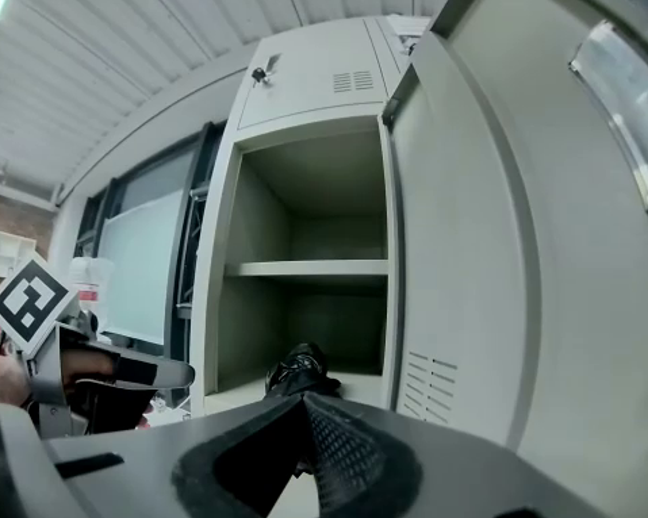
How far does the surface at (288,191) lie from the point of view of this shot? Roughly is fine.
49 centimetres
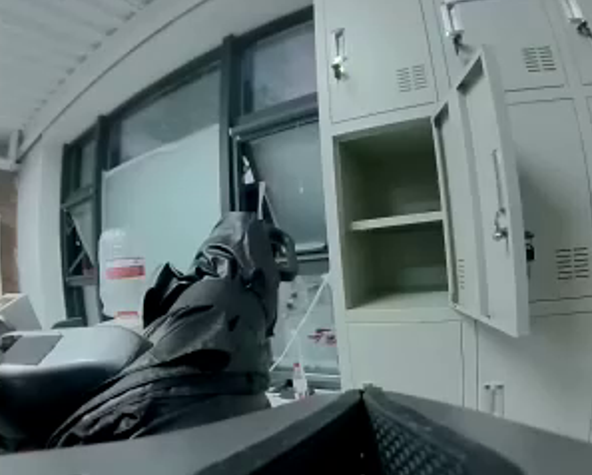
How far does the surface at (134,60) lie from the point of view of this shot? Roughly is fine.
223 centimetres
